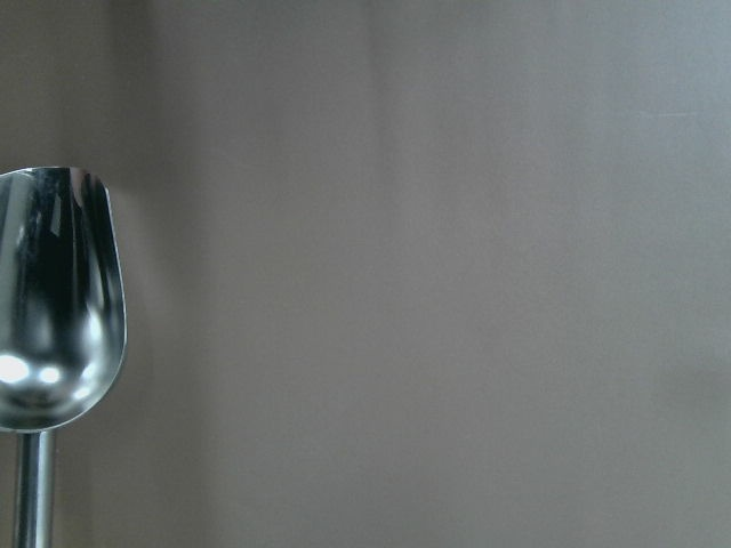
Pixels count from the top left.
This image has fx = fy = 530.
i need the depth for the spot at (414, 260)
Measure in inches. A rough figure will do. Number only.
13

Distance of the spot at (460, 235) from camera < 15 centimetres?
no

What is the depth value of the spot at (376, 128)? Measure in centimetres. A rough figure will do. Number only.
33

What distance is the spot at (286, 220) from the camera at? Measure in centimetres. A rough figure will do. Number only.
33

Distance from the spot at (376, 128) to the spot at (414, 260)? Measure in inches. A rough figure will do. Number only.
3

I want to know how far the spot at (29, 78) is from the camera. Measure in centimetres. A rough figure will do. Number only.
31

